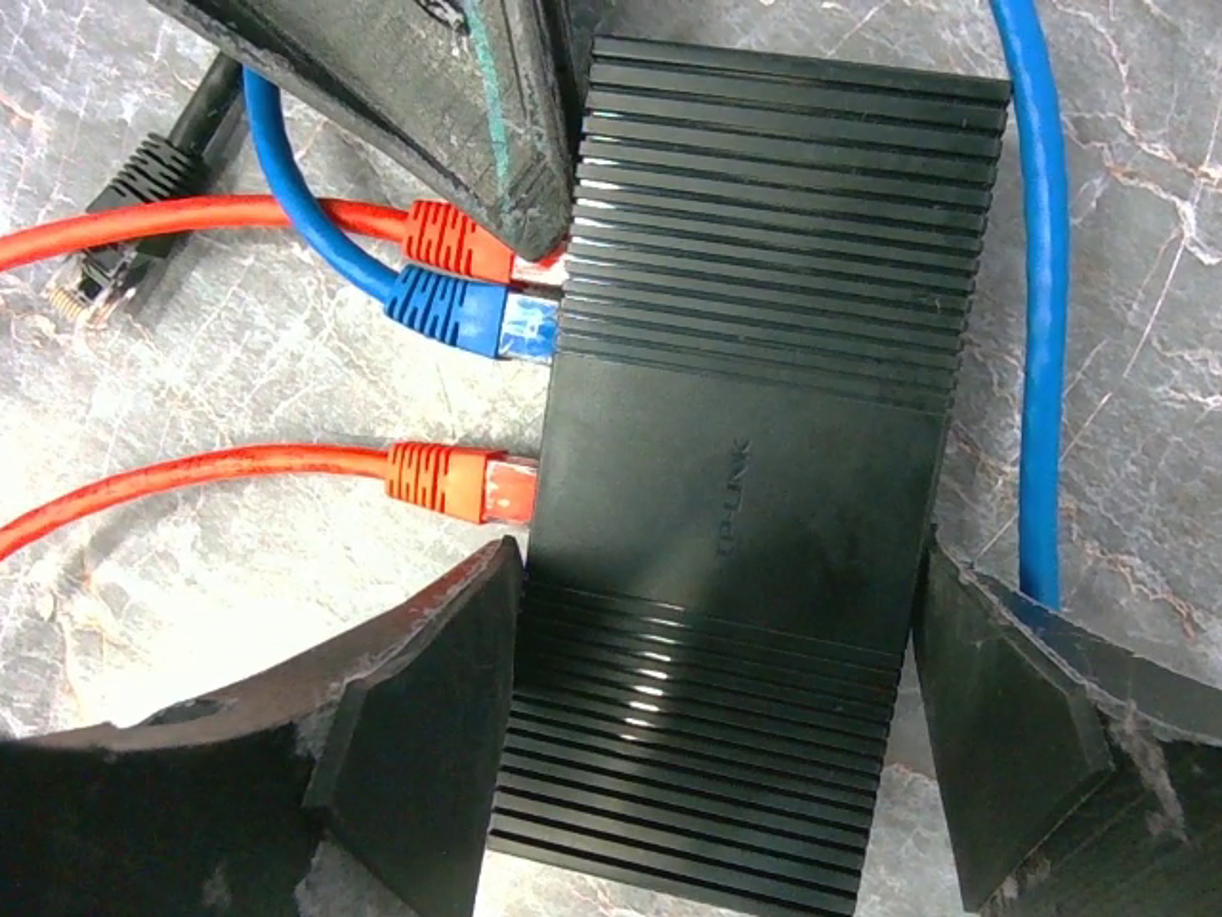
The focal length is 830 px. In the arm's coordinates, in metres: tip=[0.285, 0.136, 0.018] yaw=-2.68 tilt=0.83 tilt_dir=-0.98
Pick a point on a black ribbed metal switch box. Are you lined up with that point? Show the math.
Black ribbed metal switch box: pixel (783, 191)
Going straight down, the gripper lands at: (718, 554)
Error right in the image ≈ 0.012 m
Error up in the image ≈ 0.061 m
Image right, in the arm's axes = (cos(yaw), sin(yaw)) = (cos(-2.68), sin(-2.68)) = (-0.895, -0.445)
Image up, in the arm's axes = (-sin(yaw), cos(yaw)) = (0.445, -0.895)
Move = error right * image right + error up * image up = 0.012 * (-0.895, -0.445) + 0.061 * (0.445, -0.895) = (0.016, -0.060) m
Goal = tip + move = (0.285, 0.136) + (0.016, -0.060) = (0.301, 0.076) m
Distance to move = sqrt(0.016^2 + (-0.060)^2) = 0.062 m
Lined up (within 0.02 m)? 0.062 >= 0.02, so no
